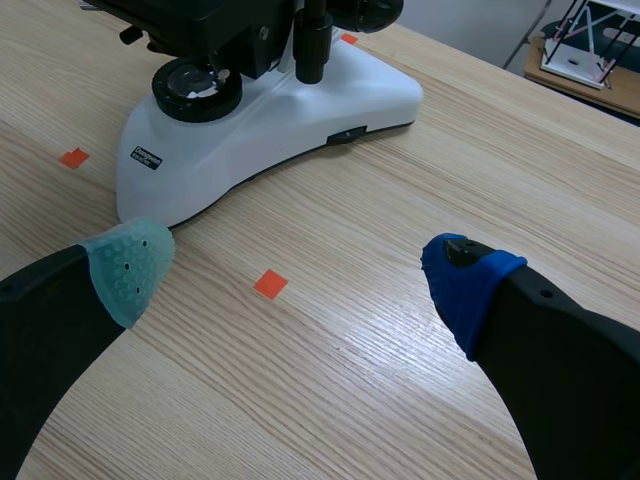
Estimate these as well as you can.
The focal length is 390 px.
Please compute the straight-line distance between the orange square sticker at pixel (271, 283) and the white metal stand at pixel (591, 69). 43.0 inches
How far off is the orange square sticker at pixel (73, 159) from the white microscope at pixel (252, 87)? 7.0 inches
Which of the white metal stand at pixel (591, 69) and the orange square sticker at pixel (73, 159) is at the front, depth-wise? the orange square sticker
